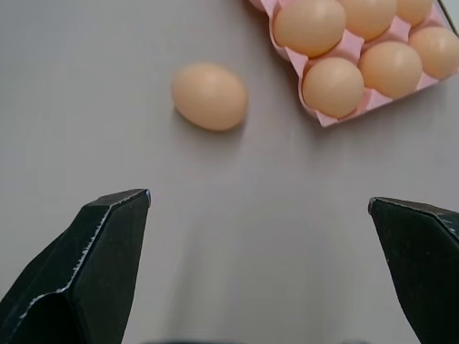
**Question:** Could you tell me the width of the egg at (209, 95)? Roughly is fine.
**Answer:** Width-wise, the egg at (209, 95) comes in at 5 cm.

